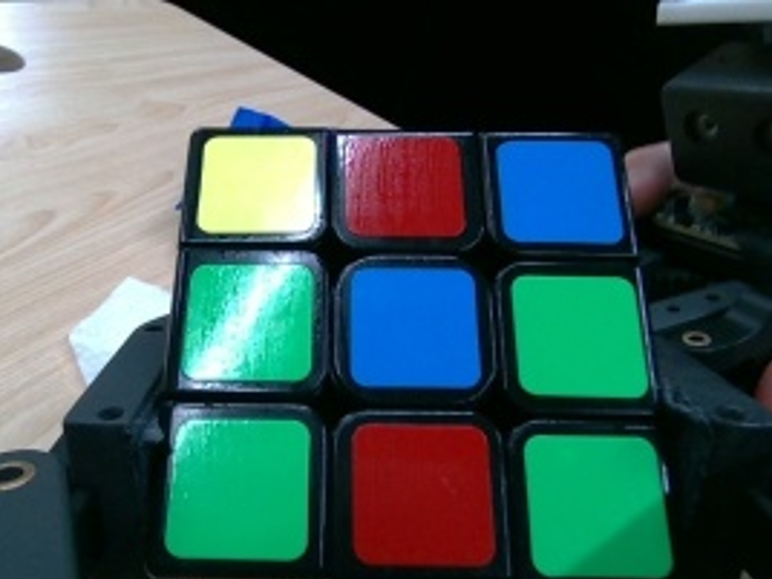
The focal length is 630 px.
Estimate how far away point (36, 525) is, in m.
0.062
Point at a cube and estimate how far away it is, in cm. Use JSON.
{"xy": [410, 352], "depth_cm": 7.9}
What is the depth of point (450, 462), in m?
0.074
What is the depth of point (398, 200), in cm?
8.5
